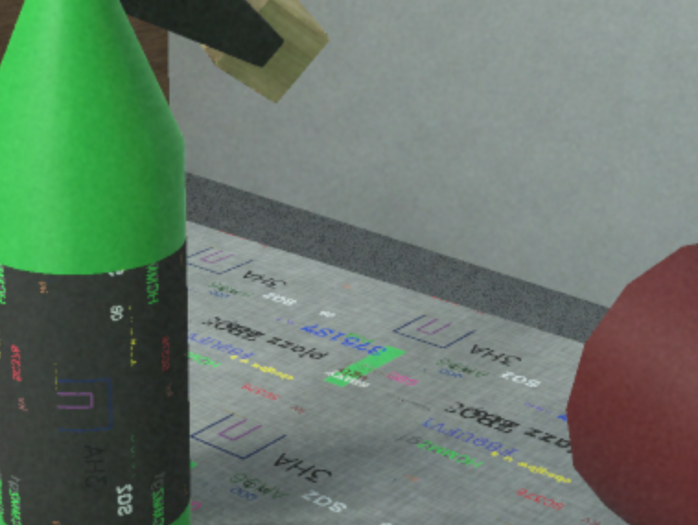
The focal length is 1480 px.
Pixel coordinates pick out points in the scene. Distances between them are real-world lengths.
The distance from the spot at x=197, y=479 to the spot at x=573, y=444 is 23.7 cm.
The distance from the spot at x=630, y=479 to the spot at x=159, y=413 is 17.8 cm.
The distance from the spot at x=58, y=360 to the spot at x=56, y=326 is 1.3 cm.
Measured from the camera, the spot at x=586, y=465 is 49.3 cm away.
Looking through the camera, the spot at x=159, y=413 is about 54.6 cm away.
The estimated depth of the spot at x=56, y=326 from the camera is 51.8 cm.
